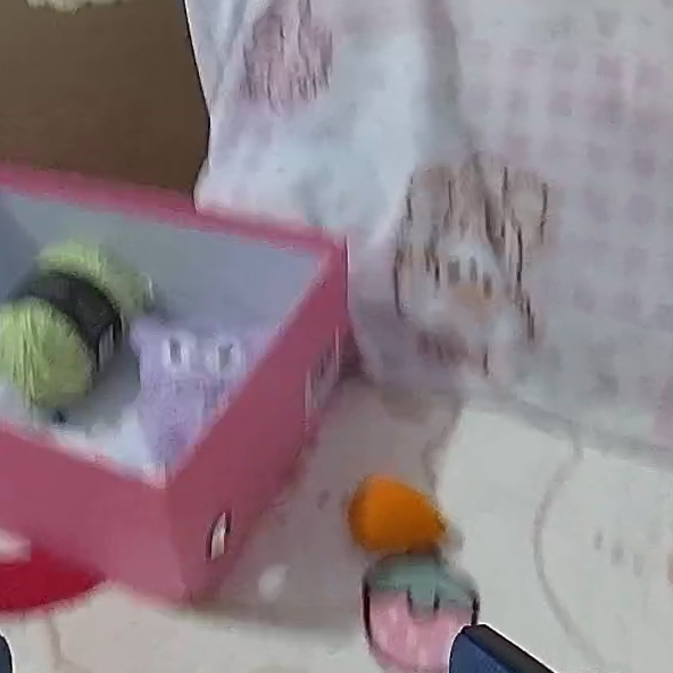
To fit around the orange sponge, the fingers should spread 4.9 cm.
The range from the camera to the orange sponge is 43.7 cm.
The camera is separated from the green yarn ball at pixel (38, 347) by 50.9 cm.
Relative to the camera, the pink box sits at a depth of 38.9 cm.
